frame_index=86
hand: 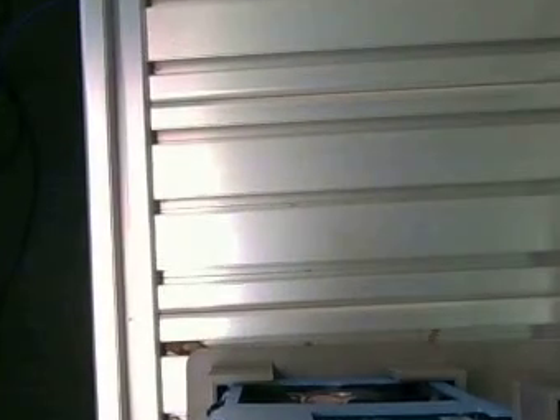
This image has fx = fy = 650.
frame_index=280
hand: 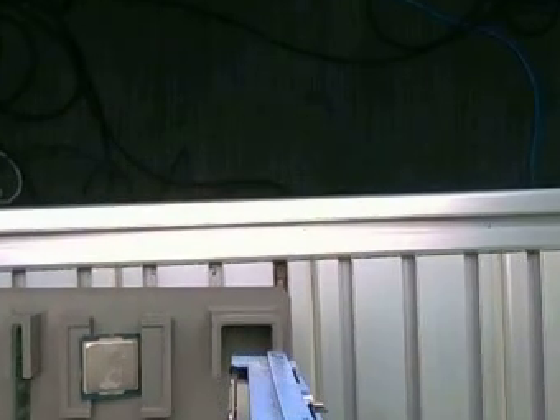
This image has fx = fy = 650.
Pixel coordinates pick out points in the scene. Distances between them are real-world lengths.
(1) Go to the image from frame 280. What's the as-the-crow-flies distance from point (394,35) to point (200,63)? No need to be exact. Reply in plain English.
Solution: Point (200,63) lies at a distance from point (394,35) of about 38 cm.
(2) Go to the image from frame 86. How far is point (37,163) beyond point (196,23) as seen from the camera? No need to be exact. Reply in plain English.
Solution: Relative to point (196,23), point (37,163) is further back by 84 cm.
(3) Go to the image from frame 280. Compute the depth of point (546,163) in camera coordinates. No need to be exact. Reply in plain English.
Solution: The camera sees point (546,163) at a depth of 131 cm.
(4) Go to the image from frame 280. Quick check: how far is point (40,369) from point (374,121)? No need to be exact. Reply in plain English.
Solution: Going straight from point (40,369) to point (374,121) covers 100 cm.
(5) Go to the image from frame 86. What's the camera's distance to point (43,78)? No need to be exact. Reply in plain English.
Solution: Point (43,78) lies at roughly 123 cm from the camera.
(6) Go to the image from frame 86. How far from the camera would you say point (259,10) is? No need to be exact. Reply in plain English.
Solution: The camera sees point (259,10) at a depth of 38 cm.
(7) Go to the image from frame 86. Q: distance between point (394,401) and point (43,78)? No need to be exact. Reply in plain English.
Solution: The distance separating point (394,401) and point (43,78) is roughly 113 cm.
